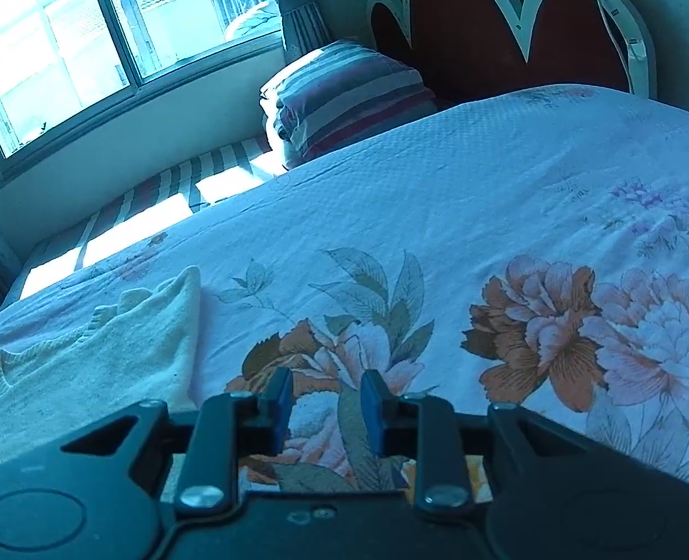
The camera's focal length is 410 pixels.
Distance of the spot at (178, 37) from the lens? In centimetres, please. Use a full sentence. In camera coordinates, the spot at (178, 37) has a depth of 226 centimetres.
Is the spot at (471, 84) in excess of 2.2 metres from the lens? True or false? False
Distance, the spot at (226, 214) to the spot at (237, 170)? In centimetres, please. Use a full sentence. The direct distance between the spot at (226, 214) and the spot at (237, 170) works out to 115 centimetres.
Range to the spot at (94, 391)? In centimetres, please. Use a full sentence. From where the picture was taken, the spot at (94, 391) is about 28 centimetres away.
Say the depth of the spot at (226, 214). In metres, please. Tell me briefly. The spot at (226, 214) sits 0.46 metres from the camera.
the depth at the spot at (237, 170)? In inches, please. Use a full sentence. Seen from the camera, the spot at (237, 170) lies at a depth of 60 inches.
